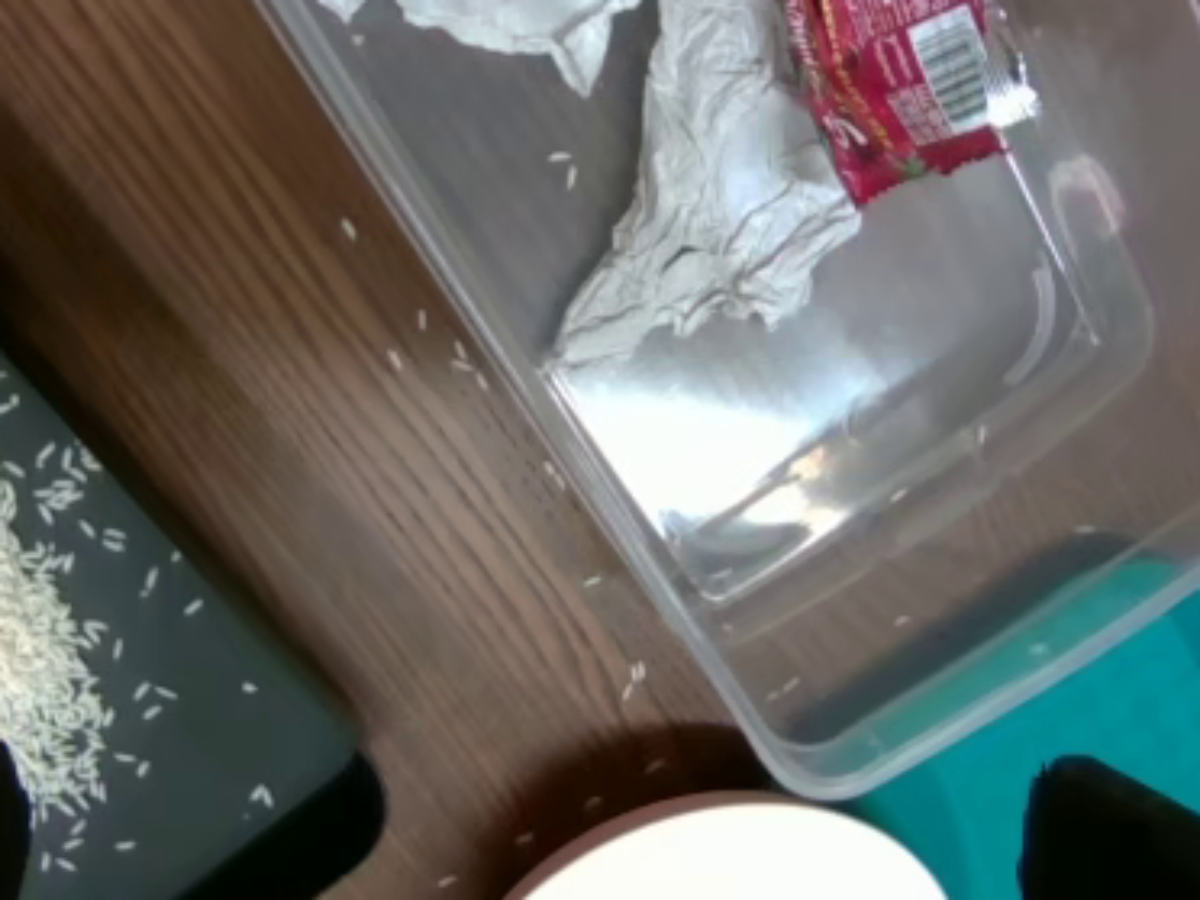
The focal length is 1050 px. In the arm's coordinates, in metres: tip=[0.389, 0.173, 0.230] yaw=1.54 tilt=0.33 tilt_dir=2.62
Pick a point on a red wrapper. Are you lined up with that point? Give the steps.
Red wrapper: pixel (888, 1)
Where the gripper would land: (405, 405)
Error right in the image ≈ 0.128 m
Error up in the image ≈ 0.115 m
Image right, in the arm's axes = (cos(yaw), sin(yaw)) = (cos(1.54), sin(1.54)) = (0.031, 1.000)
Image up, in the arm's axes = (-sin(yaw), cos(yaw)) = (-1.000, 0.031)
Move = error right · image right + error up · image up = 0.128 · (0.031, 1.000) + 0.115 · (-1.000, 0.031) = (-0.111, 0.132) m
Target = tip + move = (0.389, 0.173) + (-0.111, 0.132) = (0.278, 0.305) m
Length of the move = √((-0.111)² + 0.132²) = 0.172 m
Lined up (within 0.02 m)? 0.172 ≥ 0.02, so no
